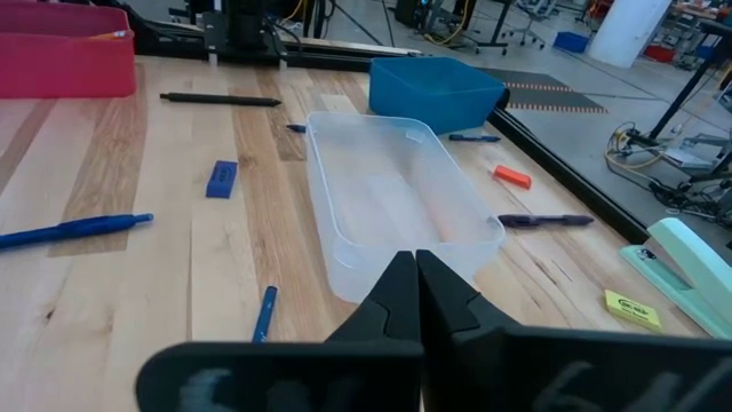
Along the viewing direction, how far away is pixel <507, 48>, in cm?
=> roughly 500.1 centimetres
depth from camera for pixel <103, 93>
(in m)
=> roughly 0.417 metres
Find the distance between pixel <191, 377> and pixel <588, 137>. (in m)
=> roughly 3.600 metres
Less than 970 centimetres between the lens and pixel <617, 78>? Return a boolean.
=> true
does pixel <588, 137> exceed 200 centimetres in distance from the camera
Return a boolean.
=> true
